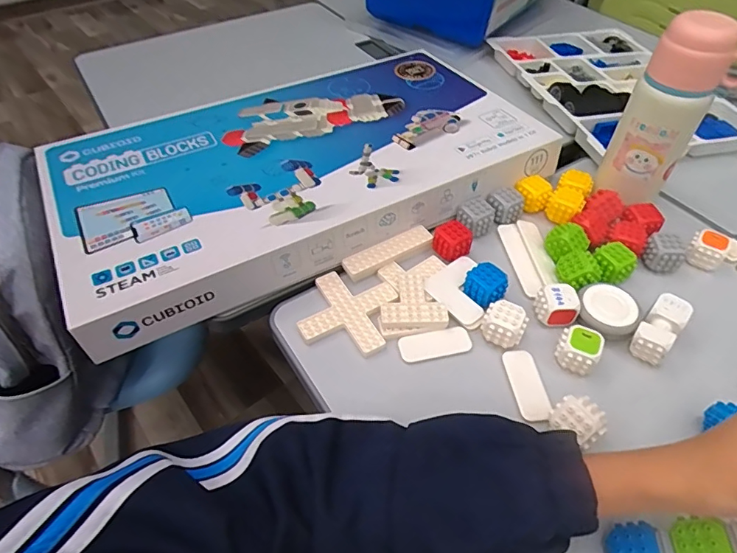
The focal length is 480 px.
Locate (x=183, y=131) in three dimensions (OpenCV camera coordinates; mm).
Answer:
(-217, -170, 559)

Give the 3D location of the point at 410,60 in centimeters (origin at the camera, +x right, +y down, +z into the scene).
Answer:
(6.3, -32.5, 71.5)

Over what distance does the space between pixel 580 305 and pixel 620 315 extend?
3.9cm

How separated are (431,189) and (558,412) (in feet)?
0.821

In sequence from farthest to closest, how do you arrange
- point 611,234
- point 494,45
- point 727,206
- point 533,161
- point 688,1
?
point 688,1 > point 494,45 > point 727,206 > point 533,161 > point 611,234

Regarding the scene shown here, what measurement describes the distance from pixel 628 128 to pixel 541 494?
15.96 inches

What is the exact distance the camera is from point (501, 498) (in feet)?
0.918

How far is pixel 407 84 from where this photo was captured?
2.174ft

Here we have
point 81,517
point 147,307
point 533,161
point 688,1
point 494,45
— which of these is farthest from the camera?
point 688,1

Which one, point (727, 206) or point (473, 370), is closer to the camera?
point (473, 370)

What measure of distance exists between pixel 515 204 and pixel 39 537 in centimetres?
49.6

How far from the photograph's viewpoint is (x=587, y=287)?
46.5 centimetres

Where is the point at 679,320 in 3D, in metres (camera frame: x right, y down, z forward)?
(0.283, 0.040, 0.433)

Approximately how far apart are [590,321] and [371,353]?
0.206m

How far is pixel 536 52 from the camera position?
84.9cm

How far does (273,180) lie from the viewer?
1.690 feet

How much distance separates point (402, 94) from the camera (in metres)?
0.644

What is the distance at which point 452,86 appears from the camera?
0.653m

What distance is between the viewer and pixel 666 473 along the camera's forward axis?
0.861ft

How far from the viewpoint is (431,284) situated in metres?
0.480

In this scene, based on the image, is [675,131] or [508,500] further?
[675,131]

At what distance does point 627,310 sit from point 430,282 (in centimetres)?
18.5
